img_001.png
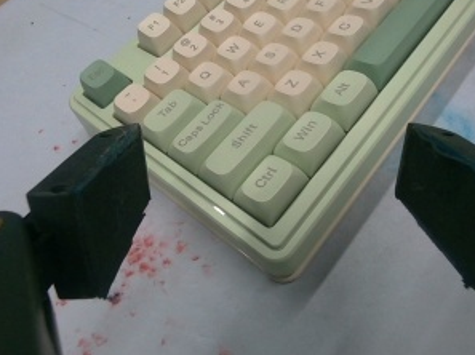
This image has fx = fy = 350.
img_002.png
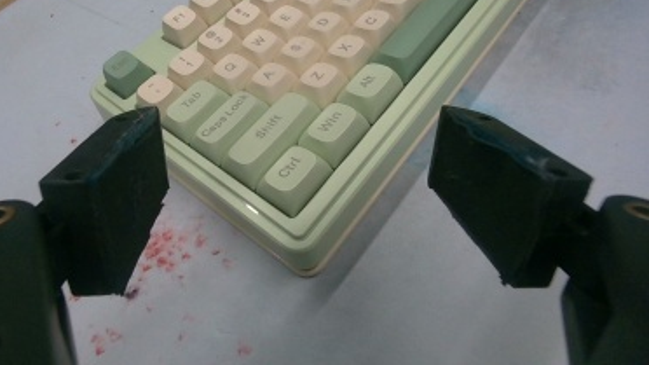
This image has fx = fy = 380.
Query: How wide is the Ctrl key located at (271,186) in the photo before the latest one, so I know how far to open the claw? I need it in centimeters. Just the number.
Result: 2.1
